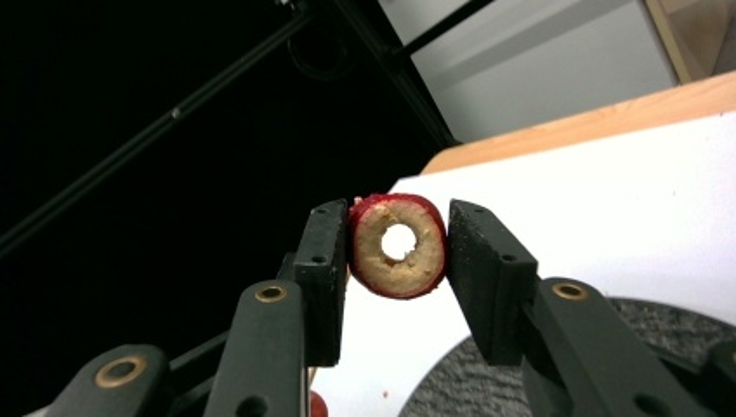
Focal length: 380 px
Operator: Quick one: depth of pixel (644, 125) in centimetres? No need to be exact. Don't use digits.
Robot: Thirty-four centimetres.
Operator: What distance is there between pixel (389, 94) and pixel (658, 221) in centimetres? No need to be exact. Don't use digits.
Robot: One hundred forty centimetres.
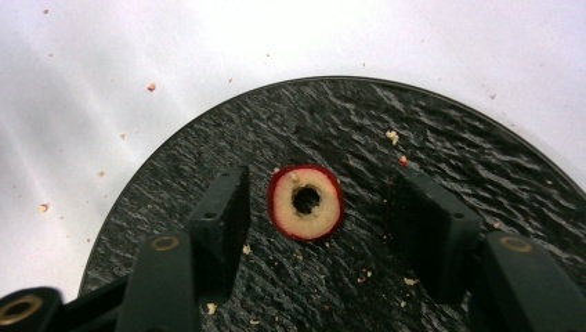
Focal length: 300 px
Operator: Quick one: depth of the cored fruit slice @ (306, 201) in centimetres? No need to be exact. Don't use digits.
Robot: Eleven centimetres.
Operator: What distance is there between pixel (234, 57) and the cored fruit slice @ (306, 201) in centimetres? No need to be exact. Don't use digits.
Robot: Nine centimetres.
